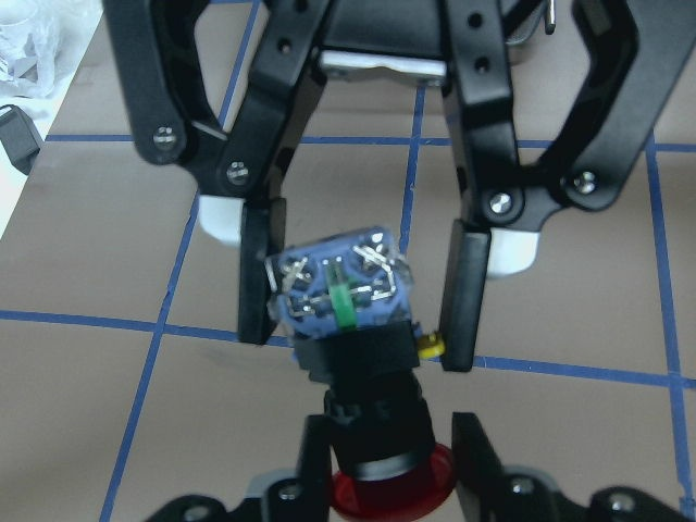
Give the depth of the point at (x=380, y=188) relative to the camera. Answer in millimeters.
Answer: 543 millimeters
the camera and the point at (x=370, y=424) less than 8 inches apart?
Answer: yes
